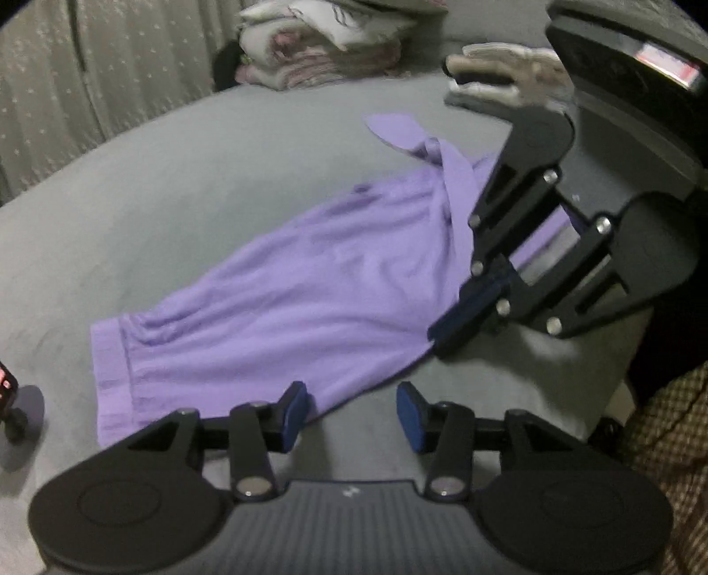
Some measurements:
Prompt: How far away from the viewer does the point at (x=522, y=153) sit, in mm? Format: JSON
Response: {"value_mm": 145}

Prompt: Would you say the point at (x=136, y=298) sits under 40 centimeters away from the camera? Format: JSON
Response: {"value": true}

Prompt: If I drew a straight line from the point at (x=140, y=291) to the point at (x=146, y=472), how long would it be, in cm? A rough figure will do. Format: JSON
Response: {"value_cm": 24}

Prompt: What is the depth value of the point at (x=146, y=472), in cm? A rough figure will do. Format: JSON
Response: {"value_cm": 5}

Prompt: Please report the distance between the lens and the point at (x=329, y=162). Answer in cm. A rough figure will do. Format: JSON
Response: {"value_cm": 38}

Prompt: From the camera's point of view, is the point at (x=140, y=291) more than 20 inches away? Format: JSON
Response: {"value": false}

